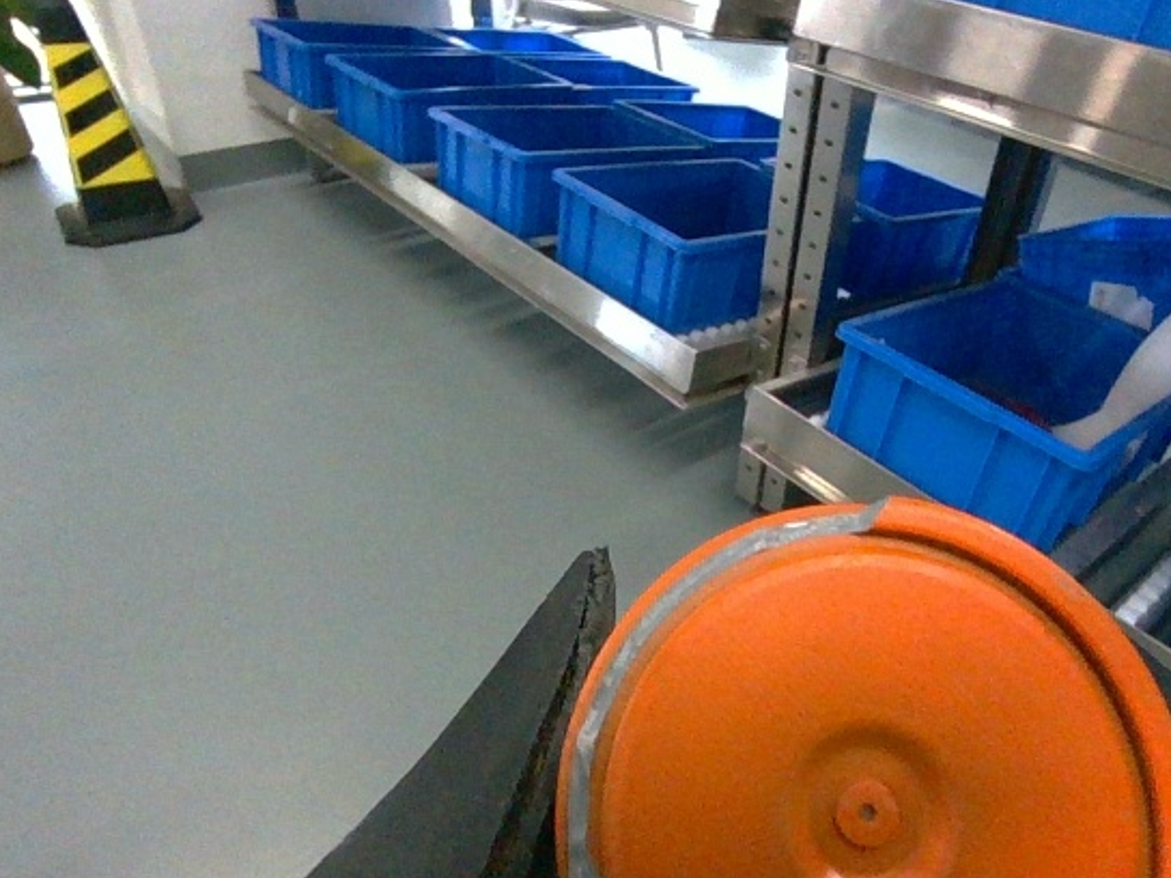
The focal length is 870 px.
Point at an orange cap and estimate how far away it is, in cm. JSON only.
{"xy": [877, 726], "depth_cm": 6.4}
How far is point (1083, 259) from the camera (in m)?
1.403
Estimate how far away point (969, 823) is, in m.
0.064
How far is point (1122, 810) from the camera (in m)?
0.062
